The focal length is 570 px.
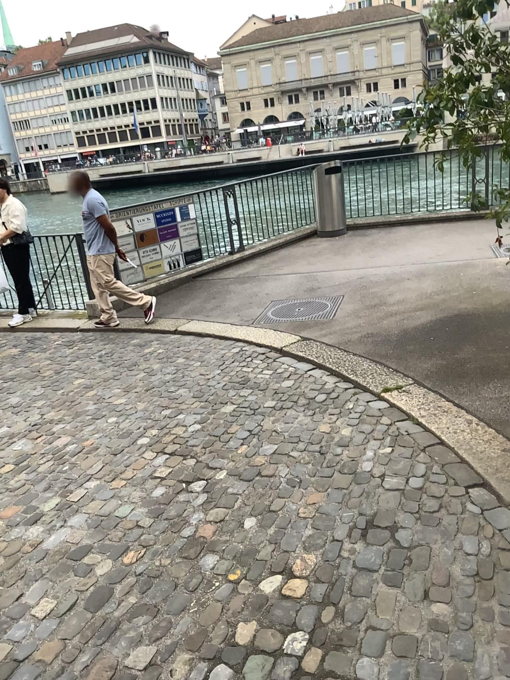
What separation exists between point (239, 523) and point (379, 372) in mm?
1954

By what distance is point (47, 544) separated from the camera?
2617mm

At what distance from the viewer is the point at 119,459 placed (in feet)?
11.0

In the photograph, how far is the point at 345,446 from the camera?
319 centimetres

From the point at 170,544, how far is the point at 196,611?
0.45 metres

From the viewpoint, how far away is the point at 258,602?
2.11 meters

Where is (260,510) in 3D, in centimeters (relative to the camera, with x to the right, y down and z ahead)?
(3, 84, 269)

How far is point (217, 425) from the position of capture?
368 cm

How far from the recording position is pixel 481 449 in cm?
296

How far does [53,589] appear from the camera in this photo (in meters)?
2.32

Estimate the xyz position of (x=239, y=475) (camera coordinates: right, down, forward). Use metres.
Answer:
(-0.08, 0.77, 3.03)

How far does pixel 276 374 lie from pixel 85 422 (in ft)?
4.89

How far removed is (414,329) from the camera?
15.6 ft

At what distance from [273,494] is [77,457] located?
1344 millimetres

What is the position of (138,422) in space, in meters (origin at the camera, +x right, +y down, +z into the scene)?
(-0.79, 0.61, 3.86)

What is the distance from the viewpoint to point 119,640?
2.02m
